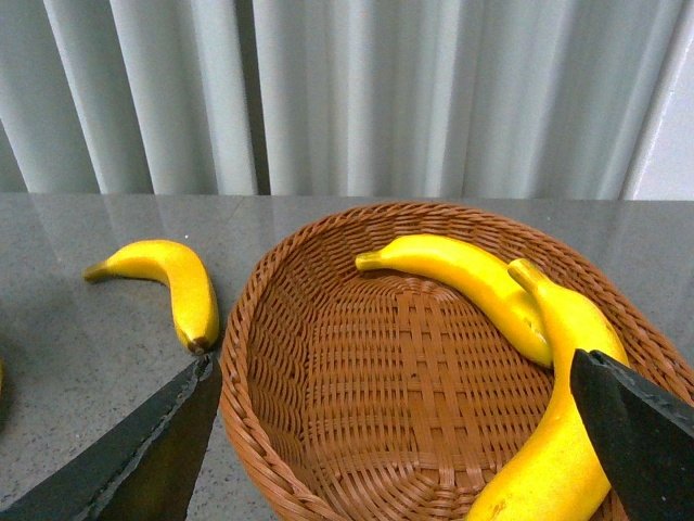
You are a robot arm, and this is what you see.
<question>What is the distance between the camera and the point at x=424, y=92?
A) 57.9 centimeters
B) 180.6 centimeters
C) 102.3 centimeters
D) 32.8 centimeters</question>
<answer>A</answer>
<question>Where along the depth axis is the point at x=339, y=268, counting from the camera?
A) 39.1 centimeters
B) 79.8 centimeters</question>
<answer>A</answer>
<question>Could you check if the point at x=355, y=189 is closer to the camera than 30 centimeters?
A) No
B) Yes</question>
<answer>A</answer>
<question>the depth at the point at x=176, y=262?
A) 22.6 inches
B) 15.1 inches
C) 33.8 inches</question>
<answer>B</answer>
